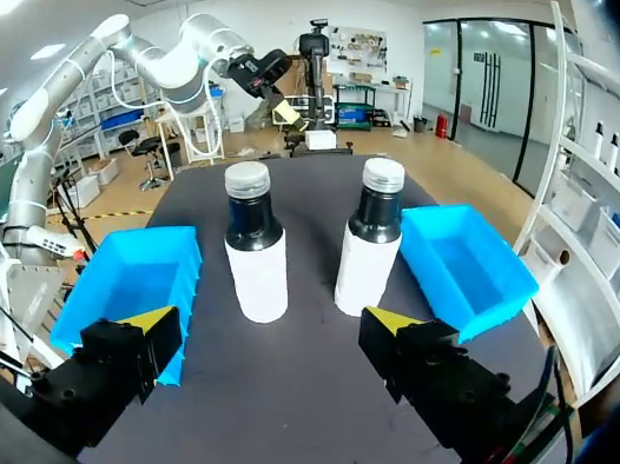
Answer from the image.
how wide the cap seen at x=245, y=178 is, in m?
0.037 m
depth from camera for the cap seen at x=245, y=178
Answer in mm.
206 mm
